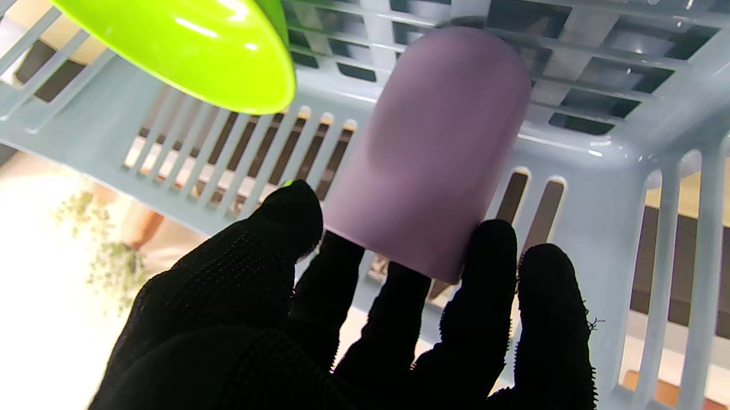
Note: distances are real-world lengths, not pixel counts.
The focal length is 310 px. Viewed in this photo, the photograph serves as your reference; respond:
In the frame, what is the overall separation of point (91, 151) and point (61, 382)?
0.447 meters

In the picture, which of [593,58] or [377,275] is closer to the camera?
[593,58]

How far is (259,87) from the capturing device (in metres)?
0.189

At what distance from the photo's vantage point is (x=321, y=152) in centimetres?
23.4

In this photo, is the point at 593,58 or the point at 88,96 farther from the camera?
the point at 88,96

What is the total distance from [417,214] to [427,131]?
31 millimetres

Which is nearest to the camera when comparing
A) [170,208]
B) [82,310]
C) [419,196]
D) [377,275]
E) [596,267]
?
[419,196]

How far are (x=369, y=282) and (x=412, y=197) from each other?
0.104m

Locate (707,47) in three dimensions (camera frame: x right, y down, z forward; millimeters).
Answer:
(131, -61, 112)

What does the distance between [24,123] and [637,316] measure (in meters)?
0.584

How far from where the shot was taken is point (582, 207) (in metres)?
0.175

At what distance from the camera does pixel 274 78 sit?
17.6cm

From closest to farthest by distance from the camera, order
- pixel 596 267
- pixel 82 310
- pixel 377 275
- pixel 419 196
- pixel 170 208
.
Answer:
pixel 419 196 < pixel 596 267 < pixel 377 275 < pixel 170 208 < pixel 82 310

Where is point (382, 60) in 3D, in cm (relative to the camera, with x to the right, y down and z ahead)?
(1.6, -9.0, 18.6)

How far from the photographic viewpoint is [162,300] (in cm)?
6.1

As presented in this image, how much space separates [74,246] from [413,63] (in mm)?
697

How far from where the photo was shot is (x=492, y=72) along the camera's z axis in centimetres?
12.2

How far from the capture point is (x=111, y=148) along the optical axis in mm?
277

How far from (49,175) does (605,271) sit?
0.843 meters

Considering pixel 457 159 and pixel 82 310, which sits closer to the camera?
pixel 457 159

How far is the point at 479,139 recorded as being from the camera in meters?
0.116

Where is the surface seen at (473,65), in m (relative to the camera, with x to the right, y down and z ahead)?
(0.046, -0.056, 0.121)

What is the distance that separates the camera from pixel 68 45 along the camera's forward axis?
0.241 metres
